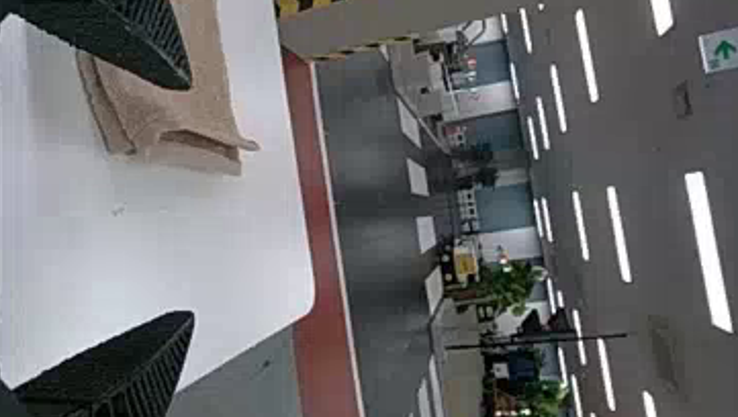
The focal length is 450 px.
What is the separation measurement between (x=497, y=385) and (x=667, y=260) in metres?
9.470

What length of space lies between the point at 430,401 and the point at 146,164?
19.294ft

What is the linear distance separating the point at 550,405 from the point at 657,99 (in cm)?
1029.9

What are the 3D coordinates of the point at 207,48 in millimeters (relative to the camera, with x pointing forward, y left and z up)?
(429, 158, 157)

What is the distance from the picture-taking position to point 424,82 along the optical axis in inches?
271.35

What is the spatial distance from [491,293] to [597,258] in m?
2.104

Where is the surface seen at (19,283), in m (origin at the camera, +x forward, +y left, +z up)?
(0.245, 0.194, -0.041)

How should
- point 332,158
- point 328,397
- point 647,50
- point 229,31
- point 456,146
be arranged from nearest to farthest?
1. point 229,31
2. point 328,397
3. point 332,158
4. point 647,50
5. point 456,146

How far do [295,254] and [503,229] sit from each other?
1447.0cm

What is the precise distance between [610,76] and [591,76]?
2.185 ft

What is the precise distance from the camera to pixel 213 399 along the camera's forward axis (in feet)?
5.262

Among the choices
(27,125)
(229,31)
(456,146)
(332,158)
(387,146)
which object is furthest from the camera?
(456,146)

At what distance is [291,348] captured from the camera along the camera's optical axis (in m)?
2.246

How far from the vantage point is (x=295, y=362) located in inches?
89.56

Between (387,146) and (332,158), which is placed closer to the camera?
(332,158)

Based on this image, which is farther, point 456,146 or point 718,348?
point 456,146

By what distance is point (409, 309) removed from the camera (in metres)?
5.389

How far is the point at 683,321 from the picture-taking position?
4.298 metres

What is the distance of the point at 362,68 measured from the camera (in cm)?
487.9

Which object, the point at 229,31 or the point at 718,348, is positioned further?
the point at 718,348

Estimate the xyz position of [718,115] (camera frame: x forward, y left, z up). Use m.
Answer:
(3.071, -2.449, 0.653)

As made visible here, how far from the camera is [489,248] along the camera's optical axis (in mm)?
14539

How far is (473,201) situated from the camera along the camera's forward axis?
14.466 meters
